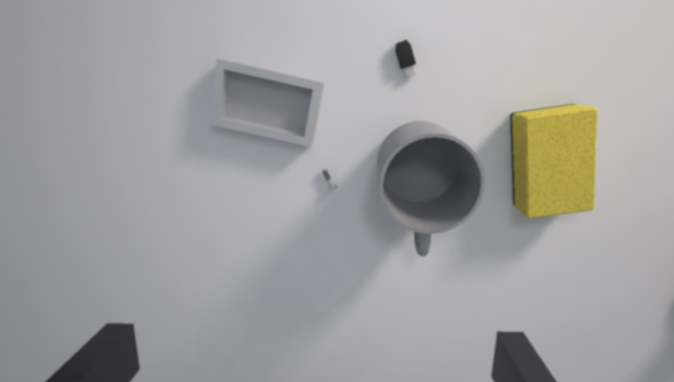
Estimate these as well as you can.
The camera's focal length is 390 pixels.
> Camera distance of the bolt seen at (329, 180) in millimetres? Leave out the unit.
405
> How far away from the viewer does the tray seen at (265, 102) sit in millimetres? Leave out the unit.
390
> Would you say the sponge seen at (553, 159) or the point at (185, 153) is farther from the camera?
point at (185, 153)
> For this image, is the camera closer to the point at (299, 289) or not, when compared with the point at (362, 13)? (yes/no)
No
